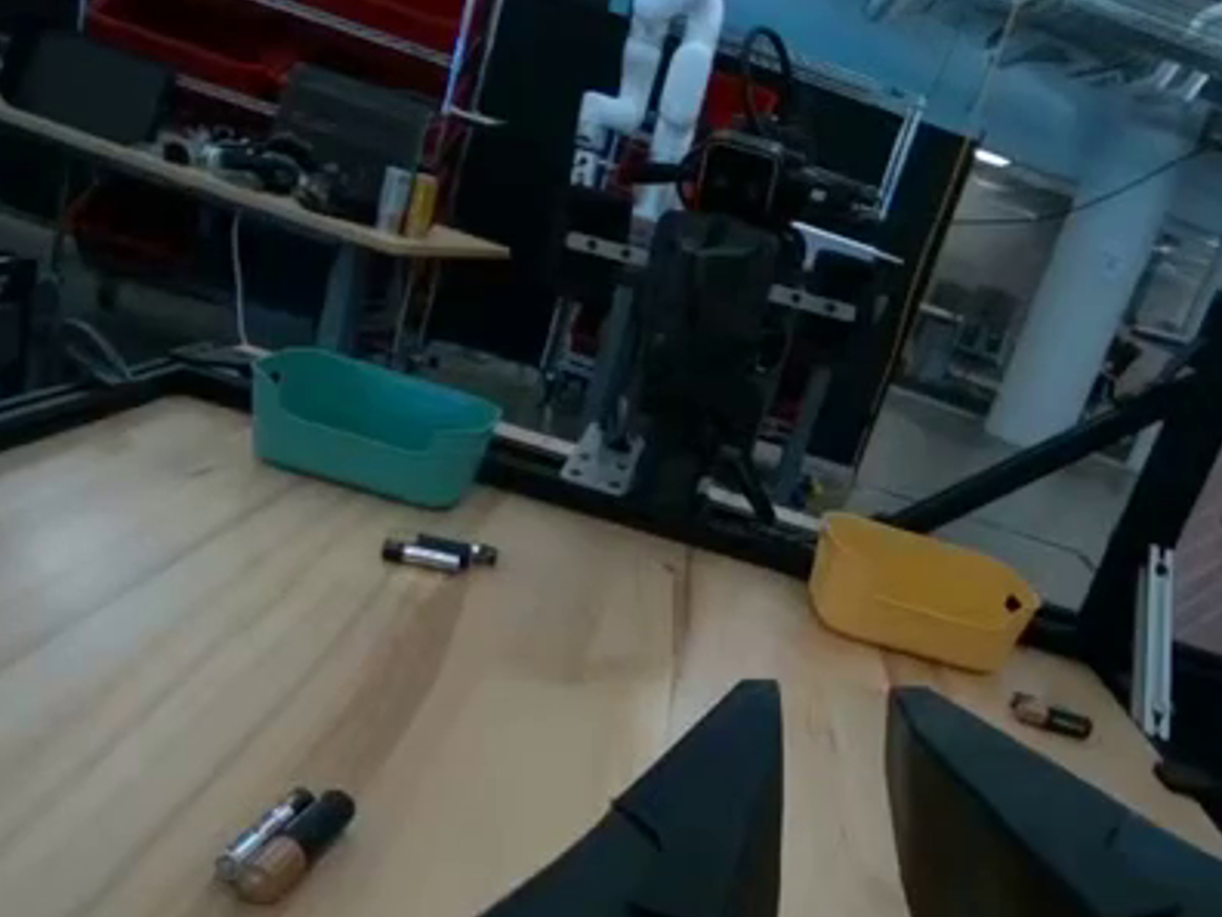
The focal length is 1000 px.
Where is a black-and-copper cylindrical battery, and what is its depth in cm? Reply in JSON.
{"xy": [282, 862], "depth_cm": 31.8}
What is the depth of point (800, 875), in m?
0.412
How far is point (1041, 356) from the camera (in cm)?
365.4
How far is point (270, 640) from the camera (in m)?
0.448
